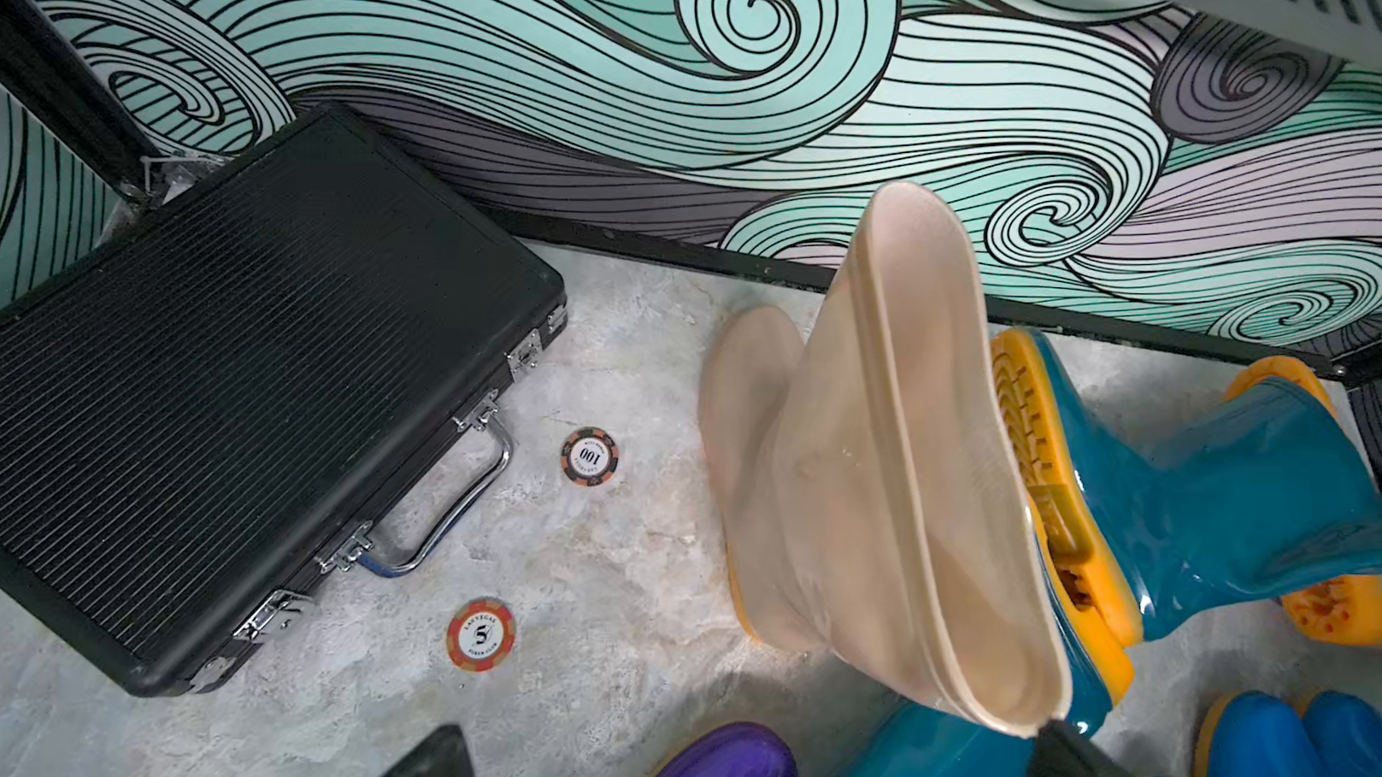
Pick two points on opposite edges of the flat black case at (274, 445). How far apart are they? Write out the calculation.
Actual size ~ 23.0 cm
Endpoints: (132, 227), (352, 564)
Size in the image = sqrt((352 - 132)**2 + (564 - 227)**2) = 402 px
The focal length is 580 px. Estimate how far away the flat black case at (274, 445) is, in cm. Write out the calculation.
Depth = focal length * actual size / size in the image = 580 * 23.0 / 402 = 33.2 cm
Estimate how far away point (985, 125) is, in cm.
41.6
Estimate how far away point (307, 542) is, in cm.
31.4
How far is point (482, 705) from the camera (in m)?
0.355
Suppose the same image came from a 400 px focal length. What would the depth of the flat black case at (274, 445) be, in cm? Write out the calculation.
Depth = focal length * actual size / size in the image = 400 * 23.0 / 402 = 22.9 cm
